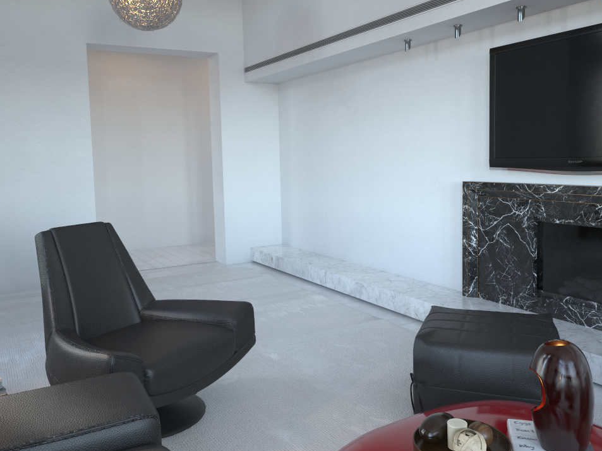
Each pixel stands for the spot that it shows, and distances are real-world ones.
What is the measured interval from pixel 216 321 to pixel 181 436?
0.50m

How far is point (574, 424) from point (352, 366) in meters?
1.64

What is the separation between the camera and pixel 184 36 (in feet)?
17.8

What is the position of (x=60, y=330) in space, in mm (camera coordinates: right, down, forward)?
(-981, 430, 2309)

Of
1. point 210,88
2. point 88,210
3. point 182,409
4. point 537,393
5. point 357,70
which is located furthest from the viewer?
point 210,88

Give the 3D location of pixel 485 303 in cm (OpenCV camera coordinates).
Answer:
(117, 49, 355)

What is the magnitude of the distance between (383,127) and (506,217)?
1392 mm

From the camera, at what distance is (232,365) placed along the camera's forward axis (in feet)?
8.07

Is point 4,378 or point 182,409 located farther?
point 4,378

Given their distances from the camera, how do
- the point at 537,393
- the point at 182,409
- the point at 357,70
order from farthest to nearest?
the point at 357,70, the point at 182,409, the point at 537,393

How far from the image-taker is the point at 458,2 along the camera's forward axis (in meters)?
3.15

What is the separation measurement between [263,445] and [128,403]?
2.35ft

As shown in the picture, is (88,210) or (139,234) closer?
(88,210)

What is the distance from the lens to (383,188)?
4523mm

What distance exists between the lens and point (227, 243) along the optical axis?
585 centimetres

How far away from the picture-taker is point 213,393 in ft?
8.71

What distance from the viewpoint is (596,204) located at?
2.92 m

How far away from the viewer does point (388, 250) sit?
4.54m

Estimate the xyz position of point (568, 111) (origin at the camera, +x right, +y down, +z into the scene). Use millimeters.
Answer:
(1409, -598, 2918)

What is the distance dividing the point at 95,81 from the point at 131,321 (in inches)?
187

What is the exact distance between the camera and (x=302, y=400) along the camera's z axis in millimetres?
2569

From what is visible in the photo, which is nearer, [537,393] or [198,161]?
[537,393]

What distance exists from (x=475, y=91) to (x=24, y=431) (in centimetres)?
315
